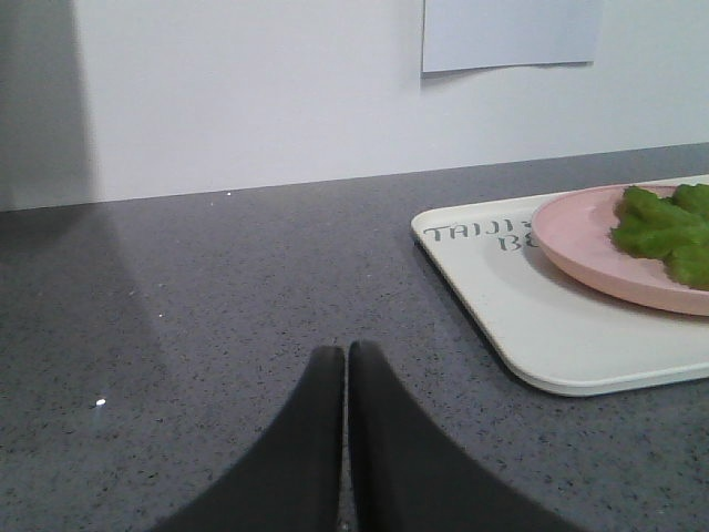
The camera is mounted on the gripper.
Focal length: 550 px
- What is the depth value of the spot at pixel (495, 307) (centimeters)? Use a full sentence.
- The distance between the lens and the spot at pixel (495, 307) is 36.1 centimeters.
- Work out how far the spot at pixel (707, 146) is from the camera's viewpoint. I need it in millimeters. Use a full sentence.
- Relative to the camera, the spot at pixel (707, 146) sits at a depth of 709 millimeters.
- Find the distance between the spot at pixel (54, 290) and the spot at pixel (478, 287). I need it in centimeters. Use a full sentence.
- The distance of the spot at pixel (54, 290) from the spot at pixel (478, 287) is about 33.1 centimeters.
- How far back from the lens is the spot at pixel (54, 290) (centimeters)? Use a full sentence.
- The estimated depth of the spot at pixel (54, 290) from the camera is 44.3 centimeters.
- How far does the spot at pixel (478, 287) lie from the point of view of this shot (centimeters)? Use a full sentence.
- From the lens, the spot at pixel (478, 287) is about 38.8 centimeters away.
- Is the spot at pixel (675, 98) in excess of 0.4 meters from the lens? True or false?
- true
